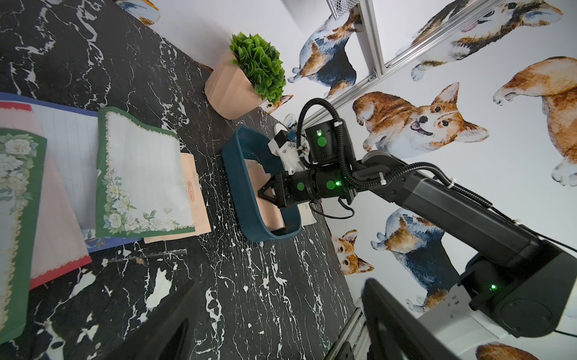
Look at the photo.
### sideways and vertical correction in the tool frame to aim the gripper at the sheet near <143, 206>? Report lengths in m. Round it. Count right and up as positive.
[-0.18, -0.06]

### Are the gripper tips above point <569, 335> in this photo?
yes

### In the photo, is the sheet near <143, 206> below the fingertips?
no

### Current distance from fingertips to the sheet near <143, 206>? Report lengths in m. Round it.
0.24

